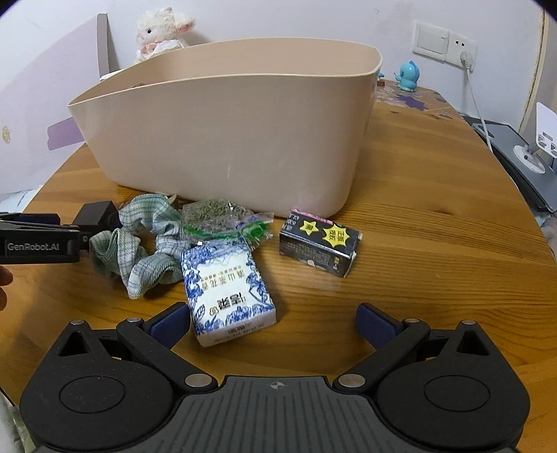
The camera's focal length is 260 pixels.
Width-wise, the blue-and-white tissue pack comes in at 1.8 inches.
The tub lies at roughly 5.3 inches from the camera.
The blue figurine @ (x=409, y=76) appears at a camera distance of 16.3 inches.
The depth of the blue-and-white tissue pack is 5.6 inches.
